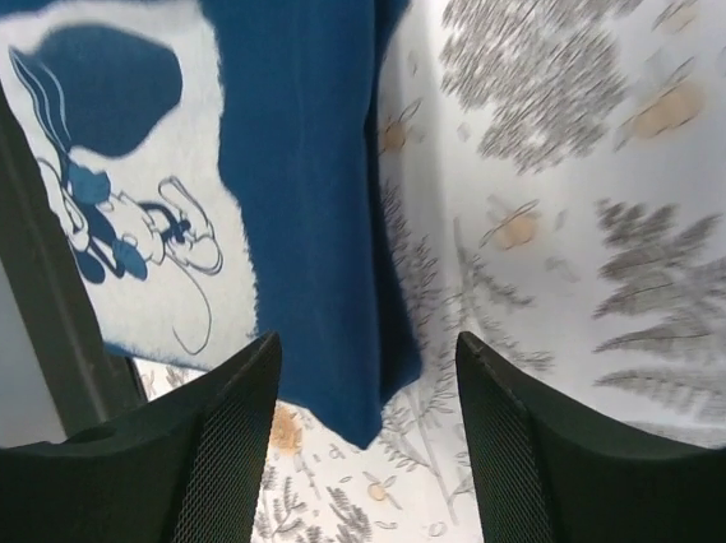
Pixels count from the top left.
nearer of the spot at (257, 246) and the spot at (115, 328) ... the spot at (257, 246)
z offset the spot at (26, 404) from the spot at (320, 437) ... 18.7 centimeters
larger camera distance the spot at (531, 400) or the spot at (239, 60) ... the spot at (239, 60)
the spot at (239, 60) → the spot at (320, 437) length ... 18.1 centimeters
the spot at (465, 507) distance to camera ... 22.0 centimeters
